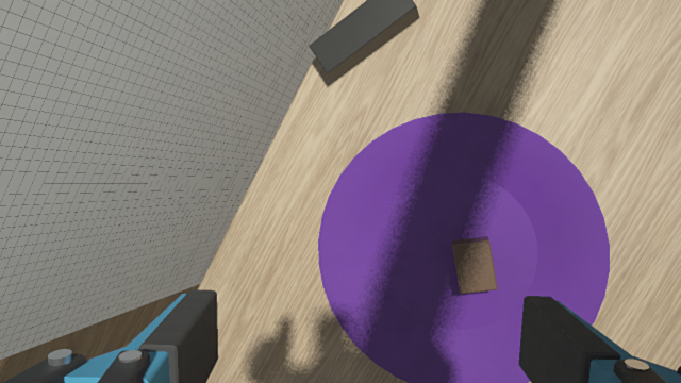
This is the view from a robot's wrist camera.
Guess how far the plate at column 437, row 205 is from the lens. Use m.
approx. 0.467m

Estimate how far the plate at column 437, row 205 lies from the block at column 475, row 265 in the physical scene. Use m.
approx. 0.071m

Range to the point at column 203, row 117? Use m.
approx. 0.929m

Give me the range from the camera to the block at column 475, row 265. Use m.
approx. 0.425m

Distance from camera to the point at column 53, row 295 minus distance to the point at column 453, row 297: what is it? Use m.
approx. 0.333m

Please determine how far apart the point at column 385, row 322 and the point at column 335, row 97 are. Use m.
approx. 0.232m

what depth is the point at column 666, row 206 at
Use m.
approx. 0.422m

